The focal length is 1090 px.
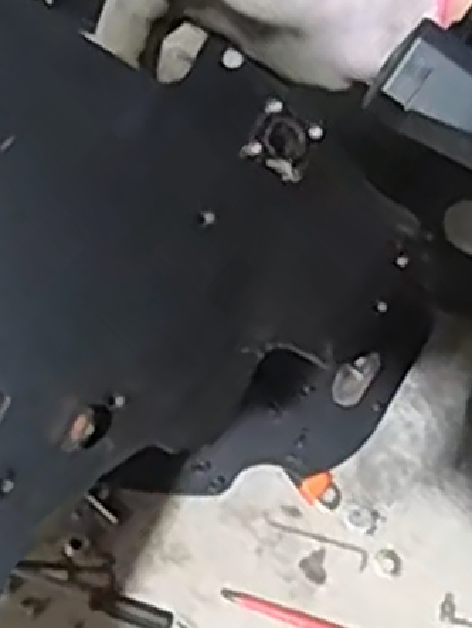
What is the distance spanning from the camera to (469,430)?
2.996 feet

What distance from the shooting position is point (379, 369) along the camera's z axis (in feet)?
2.849

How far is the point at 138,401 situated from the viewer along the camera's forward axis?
0.472 m

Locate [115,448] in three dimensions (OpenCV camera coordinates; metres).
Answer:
(-0.052, 0.058, 0.466)

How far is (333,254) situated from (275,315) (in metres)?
0.042

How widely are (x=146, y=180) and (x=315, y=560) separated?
503 millimetres

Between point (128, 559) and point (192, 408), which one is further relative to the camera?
point (128, 559)

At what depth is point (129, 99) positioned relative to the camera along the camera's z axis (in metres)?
0.483

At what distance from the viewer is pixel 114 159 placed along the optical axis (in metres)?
0.482

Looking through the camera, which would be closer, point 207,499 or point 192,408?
point 192,408

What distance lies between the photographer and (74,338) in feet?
1.536

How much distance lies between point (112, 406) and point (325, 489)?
18.83 inches

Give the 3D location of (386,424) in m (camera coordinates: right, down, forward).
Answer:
(0.128, 0.095, 0.947)

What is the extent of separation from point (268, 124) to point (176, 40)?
0.187 feet

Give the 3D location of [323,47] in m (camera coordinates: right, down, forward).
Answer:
(0.034, -0.103, 0.429)

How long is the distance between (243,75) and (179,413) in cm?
15.7

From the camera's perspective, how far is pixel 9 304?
18.05 inches

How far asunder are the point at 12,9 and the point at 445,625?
0.632 meters

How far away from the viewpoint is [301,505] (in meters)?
0.913

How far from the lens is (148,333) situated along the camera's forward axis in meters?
0.481
